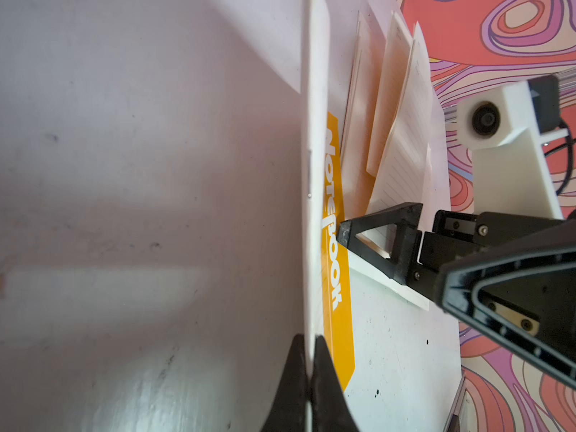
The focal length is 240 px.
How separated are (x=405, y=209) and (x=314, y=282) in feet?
0.490

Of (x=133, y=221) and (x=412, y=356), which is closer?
(x=133, y=221)

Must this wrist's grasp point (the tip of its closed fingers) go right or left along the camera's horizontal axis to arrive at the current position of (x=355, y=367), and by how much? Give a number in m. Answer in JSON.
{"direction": "right", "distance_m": 0.052}

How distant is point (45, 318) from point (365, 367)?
231 mm

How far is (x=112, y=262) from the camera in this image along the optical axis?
9.1 cm

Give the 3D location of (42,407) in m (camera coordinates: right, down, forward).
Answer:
(-0.072, 0.053, 0.078)

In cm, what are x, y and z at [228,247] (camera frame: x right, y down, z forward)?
(-2.9, 1.5, 12.5)

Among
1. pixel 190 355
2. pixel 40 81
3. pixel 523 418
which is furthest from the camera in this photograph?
pixel 523 418

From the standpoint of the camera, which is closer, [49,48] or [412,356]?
[49,48]

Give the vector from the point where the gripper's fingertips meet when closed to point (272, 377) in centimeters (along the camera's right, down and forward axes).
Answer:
(-1.6, 3.8, 4.6)

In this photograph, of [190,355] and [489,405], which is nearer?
[190,355]

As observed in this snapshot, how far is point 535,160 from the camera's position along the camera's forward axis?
0.431ft

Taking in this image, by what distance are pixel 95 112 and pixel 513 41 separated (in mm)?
779

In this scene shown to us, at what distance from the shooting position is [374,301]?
0.811ft

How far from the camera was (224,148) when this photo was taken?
0.410ft

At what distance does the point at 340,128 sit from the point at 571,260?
0.170 metres

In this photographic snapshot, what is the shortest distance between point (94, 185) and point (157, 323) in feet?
0.175

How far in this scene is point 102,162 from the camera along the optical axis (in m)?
0.090

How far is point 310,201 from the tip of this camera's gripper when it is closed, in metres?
0.057

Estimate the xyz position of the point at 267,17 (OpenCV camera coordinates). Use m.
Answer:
(-0.012, -0.116, 0.151)

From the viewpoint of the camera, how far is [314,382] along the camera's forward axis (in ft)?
0.231

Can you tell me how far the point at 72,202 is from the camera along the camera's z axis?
0.084 meters

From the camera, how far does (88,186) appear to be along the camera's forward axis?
87mm

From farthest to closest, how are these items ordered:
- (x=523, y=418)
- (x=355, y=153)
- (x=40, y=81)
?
(x=523, y=418), (x=355, y=153), (x=40, y=81)

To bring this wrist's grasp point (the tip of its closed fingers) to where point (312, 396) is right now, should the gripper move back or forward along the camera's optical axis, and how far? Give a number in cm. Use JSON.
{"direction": "back", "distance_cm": 2.6}

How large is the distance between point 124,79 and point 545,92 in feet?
0.722

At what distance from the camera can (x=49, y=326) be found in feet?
0.260
